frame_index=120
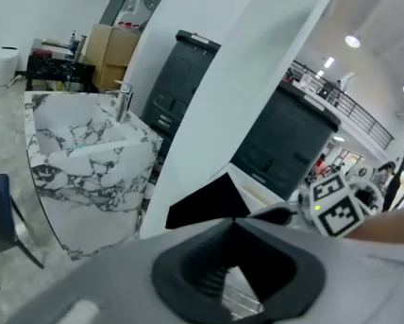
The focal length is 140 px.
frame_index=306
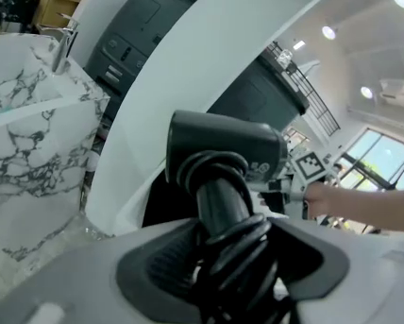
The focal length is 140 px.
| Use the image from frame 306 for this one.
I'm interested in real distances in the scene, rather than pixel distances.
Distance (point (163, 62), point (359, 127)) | 7.182 metres |
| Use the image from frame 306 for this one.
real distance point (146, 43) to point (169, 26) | 0.149 metres |
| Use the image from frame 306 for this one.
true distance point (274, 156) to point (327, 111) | 7.395 metres |
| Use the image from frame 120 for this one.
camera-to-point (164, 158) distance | 1.133 metres |
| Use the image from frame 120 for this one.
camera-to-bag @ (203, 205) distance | 0.392 metres |
